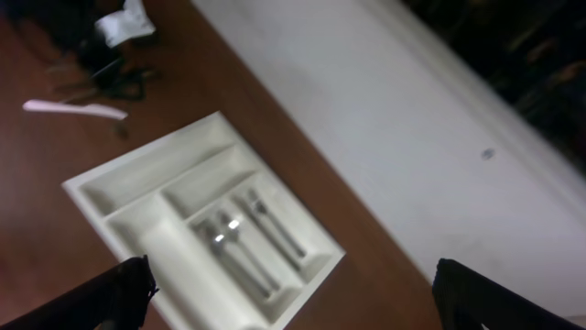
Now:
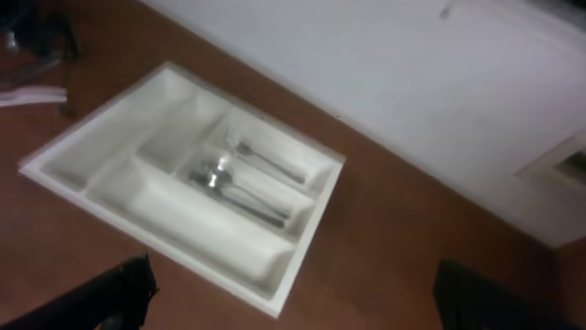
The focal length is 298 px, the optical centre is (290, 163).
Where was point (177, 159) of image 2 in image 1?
[196, 206]
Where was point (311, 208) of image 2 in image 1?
[299, 290]
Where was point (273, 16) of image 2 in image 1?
[326, 92]
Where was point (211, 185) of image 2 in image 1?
[217, 239]
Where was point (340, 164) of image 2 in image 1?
[340, 255]
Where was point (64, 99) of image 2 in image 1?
[122, 118]
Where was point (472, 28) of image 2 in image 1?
[509, 175]
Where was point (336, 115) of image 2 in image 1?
[358, 196]
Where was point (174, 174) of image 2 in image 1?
[189, 219]
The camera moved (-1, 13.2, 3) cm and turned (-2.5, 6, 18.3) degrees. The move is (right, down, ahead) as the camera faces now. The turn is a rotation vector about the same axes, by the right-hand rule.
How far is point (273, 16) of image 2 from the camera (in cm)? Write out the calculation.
Match in image 1: (326, 92)
Lens distortion: small
Without the rotation = (326, 92) rotated by (2.5, -6, -18.3) degrees = (269, 76)
Parallax in y = 76 − 16 = 60 px
Pixels from centre = 76 − 163 = -87 px
Depth = (focal length × move down − pixels from centre × move ahead) / parallax = (298 × 13.2 − (-87) × 3) / 60 = (3933.6 − (-261)) / 60 = 4194.6 / 60 = 69.9 cm
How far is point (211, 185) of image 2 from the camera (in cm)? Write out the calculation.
Match in image 1: (217, 239)
Lens distortion: small
Without the rotation = (217, 239) rotated by (2.5, -6, -18.3) degrees = (211, 252)
Parallax in y = 252 − 185 = 67 px
Pixels from centre = 252 − 163 = 89 px
Depth = (focal length × move down − pixels from centre × move ahead) / parallax = (298 × 13.2 − 89 × 3) / 67 = (3933.6 − 267) / 67 = 3666.6 / 67 = 54.7 cm
